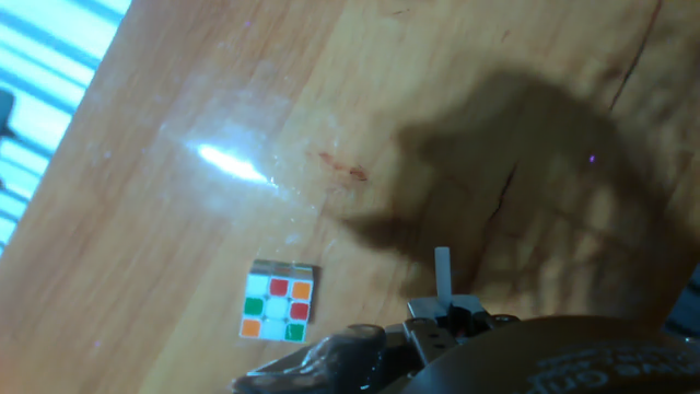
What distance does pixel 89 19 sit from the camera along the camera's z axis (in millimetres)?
432

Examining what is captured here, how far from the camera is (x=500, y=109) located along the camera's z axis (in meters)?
0.478

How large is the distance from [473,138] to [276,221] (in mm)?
205

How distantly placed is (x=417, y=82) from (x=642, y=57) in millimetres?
228

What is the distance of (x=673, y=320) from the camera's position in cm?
52.1

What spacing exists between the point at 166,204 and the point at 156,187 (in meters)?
0.017

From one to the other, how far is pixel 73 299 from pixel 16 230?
0.078 metres

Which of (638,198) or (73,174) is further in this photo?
(638,198)

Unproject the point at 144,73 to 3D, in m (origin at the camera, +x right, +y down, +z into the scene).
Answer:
(-0.188, -0.112, 0.440)

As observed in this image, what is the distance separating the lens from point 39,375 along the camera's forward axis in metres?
0.456

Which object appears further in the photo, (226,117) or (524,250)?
(524,250)

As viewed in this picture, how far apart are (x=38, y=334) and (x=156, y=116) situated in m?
0.226

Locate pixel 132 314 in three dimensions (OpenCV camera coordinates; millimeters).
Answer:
(-207, 106, 460)

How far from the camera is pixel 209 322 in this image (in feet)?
1.537

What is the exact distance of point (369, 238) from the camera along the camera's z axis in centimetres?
47.6

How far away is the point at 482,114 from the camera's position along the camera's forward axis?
476mm

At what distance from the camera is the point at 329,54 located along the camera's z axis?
0.455 m

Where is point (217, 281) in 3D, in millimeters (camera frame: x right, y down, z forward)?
(-131, 76, 465)

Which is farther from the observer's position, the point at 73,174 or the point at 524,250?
the point at 524,250

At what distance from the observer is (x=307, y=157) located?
462 millimetres

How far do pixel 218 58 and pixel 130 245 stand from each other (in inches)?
7.38
